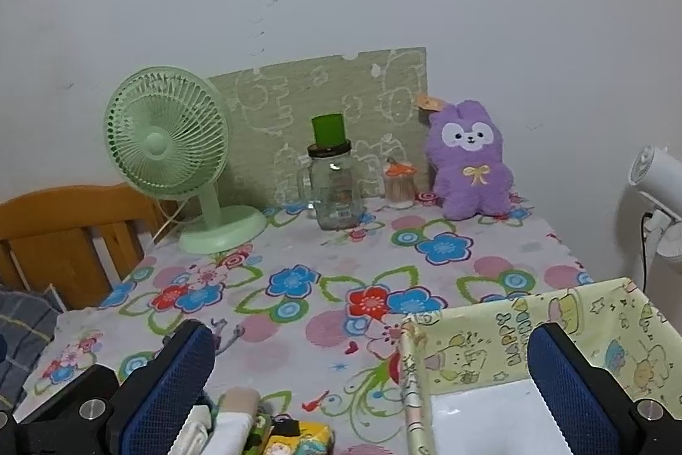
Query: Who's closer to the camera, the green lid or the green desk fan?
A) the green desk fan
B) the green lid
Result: A
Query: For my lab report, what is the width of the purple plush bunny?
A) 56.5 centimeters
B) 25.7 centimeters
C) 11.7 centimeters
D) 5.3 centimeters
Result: C
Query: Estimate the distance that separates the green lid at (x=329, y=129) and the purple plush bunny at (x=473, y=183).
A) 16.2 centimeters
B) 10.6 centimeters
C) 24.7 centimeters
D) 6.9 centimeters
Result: C
